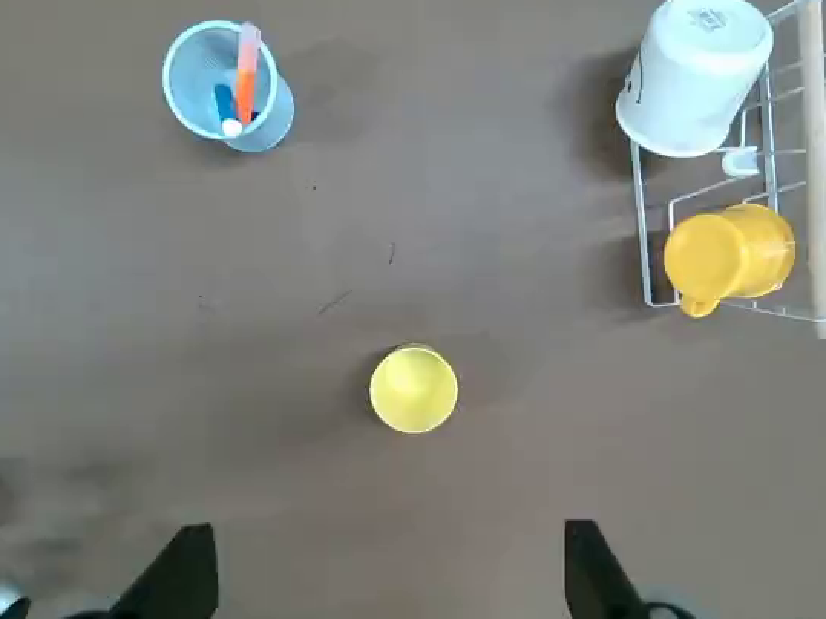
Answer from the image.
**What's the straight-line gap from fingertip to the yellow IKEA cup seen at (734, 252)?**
14in

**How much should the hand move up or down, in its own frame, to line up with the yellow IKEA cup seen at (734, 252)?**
up 3in

